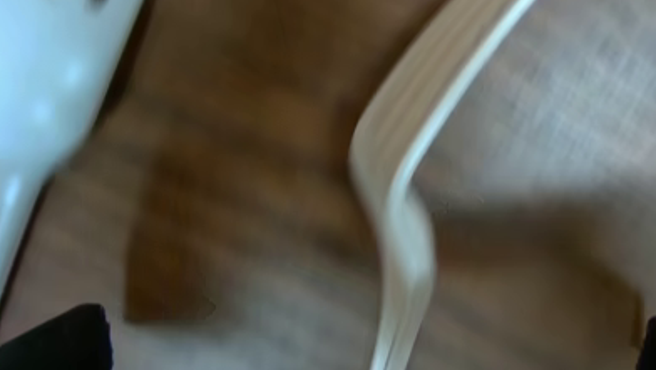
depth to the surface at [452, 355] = 10.4 cm
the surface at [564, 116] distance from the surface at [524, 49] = 1.4 cm
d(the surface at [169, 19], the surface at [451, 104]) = 5.1 cm
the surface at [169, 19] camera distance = 9.5 cm
